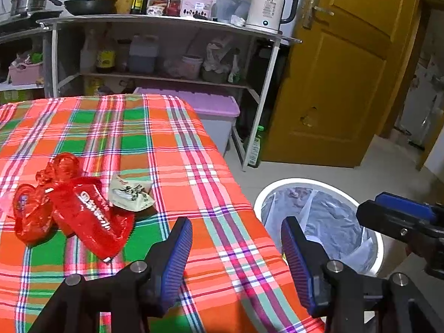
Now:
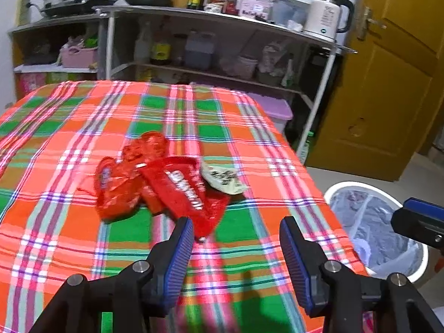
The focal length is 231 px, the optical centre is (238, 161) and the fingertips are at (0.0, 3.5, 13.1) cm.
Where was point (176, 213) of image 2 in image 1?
[83, 235]
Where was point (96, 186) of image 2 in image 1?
[15, 213]
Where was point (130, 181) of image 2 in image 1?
[42, 206]
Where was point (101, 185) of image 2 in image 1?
[20, 212]
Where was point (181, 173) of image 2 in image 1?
[87, 194]
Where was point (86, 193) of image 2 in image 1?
[13, 220]
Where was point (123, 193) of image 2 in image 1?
[37, 218]
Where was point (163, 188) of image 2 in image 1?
[69, 211]
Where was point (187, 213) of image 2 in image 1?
[93, 234]
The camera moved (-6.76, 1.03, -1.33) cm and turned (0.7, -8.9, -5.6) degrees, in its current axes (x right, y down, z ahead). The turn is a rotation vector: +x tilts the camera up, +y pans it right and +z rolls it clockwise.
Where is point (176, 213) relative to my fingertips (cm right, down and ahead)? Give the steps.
In image 1: (83, 235)
Lens distortion: too large to triangulate
Depth by eye ≈ 20.4 cm
Right of the camera ≈ -5.7 cm
Down from the camera ≈ 4.7 cm
From the fingertips = (right, down, depth) − fingertips = (-5.7, 4.7, 20.4) − (0.0, 3.5, 13.1) = (-5.7, 1.2, 7.3) cm
Is that point where the fingertips would close? no
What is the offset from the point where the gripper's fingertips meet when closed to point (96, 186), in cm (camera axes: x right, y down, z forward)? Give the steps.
In image 1: (15, 213)
Lens distortion: too large to triangulate
Depth by eye ≈ 19.1 cm
Right of the camera ≈ -13.6 cm
Down from the camera ≈ 2.3 cm
From the fingertips = (right, down, depth) − fingertips = (-13.6, 2.3, 19.1) − (0.0, 3.5, 13.1) = (-13.6, -1.2, 6.0) cm
Is that point where the fingertips would close? no
